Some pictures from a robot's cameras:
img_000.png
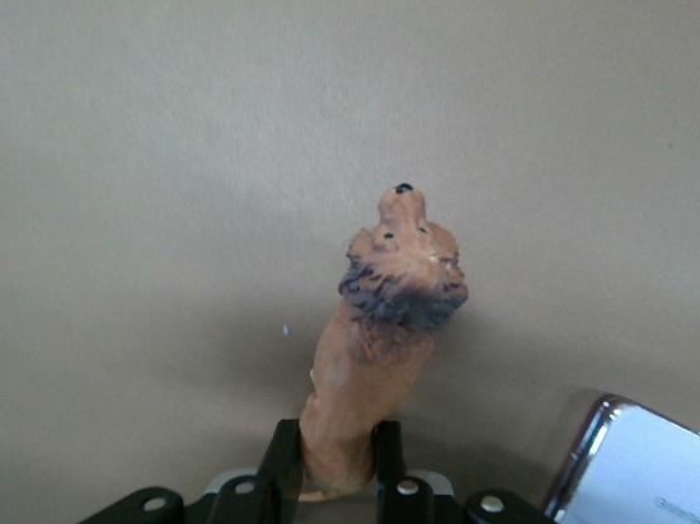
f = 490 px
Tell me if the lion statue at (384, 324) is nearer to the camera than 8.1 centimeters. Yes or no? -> No
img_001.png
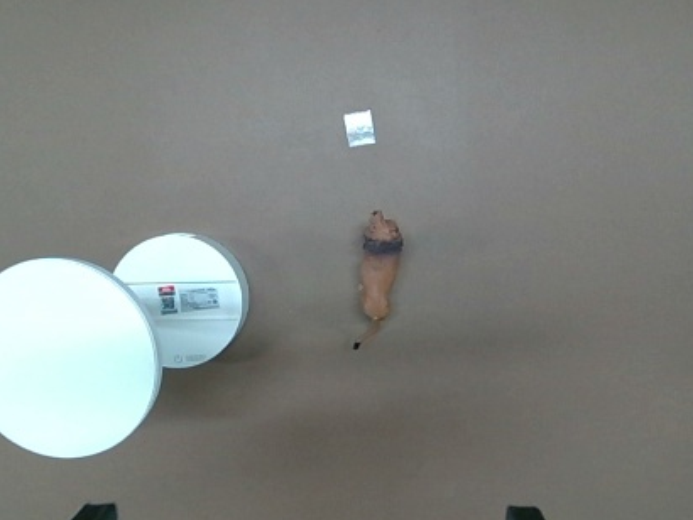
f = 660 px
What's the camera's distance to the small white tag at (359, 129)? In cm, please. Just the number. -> 59.2
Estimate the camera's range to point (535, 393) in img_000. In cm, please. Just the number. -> 19.0
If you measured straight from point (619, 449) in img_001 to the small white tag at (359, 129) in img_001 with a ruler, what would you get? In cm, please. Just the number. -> 38.8
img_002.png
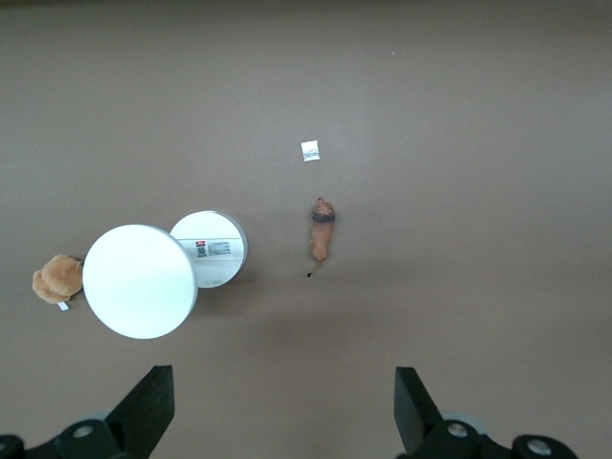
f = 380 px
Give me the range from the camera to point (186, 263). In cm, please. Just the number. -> 36.8
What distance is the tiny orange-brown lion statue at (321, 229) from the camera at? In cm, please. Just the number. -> 54.6
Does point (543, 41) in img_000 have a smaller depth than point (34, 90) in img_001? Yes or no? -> Yes
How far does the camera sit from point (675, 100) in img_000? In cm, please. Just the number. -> 18.4
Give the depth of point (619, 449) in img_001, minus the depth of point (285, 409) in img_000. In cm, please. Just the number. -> 42.1
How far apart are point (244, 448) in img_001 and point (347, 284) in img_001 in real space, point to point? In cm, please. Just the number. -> 18.5
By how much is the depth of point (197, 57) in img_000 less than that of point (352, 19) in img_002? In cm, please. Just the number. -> 38.7
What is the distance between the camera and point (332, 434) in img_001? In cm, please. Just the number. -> 61.6
